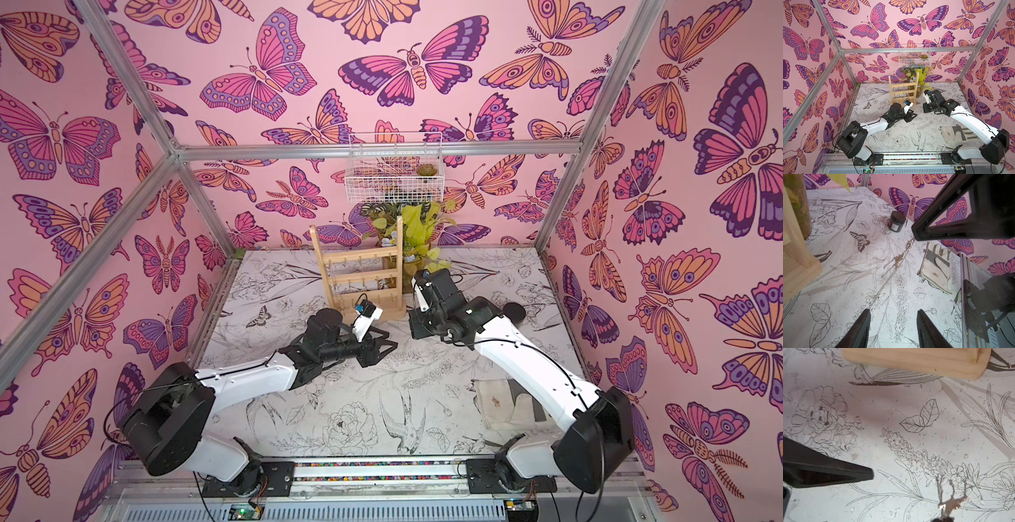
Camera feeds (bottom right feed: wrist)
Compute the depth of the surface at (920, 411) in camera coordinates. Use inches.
Around 12.1 in.
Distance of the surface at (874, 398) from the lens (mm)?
The depth is 341 mm.
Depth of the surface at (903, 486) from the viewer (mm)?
The camera is 309 mm from the surface at (903, 486).
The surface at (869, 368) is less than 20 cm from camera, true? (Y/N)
N
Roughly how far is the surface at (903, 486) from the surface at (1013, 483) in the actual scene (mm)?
Estimated: 158 mm.
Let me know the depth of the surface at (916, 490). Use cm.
I'd estimate 30.1 cm.
